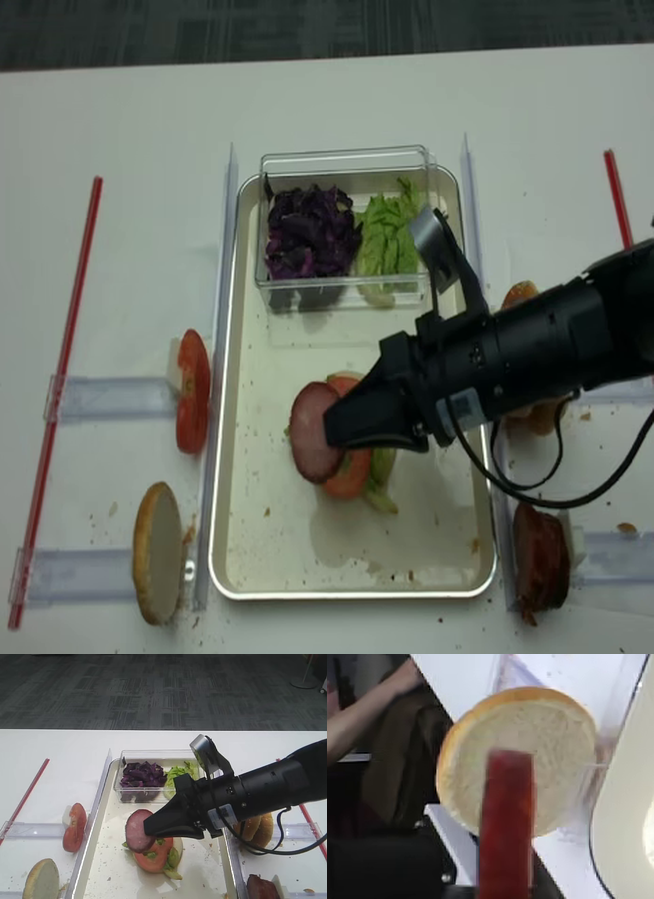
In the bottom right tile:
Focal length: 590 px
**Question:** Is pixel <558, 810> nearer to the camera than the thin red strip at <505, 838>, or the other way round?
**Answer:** the thin red strip at <505, 838>

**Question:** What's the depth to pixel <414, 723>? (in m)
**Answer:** 1.376 meters

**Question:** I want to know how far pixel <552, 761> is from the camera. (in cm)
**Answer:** 29.5 centimeters

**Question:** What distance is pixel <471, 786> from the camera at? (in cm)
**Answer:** 28.6 centimeters

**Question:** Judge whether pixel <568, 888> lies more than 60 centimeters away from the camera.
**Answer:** no

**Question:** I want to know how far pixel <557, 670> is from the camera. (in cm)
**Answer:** 36.0 centimeters

